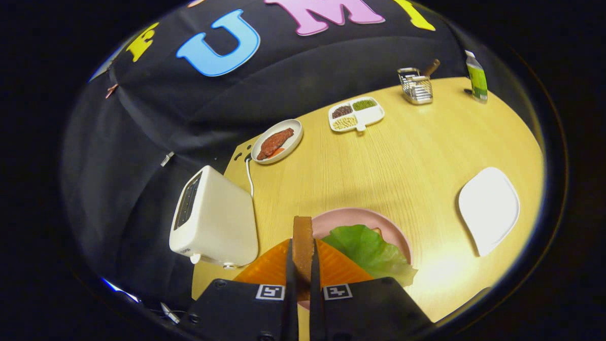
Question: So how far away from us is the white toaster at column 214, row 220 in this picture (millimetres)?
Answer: 237 millimetres

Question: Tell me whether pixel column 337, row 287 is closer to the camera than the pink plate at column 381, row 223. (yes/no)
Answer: yes

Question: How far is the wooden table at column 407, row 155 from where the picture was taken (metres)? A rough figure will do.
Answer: 0.29 metres

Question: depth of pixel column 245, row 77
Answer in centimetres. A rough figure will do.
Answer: 50 centimetres

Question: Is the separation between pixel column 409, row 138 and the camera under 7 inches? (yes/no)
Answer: no

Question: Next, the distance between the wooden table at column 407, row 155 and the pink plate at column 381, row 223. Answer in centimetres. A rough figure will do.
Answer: 17 centimetres

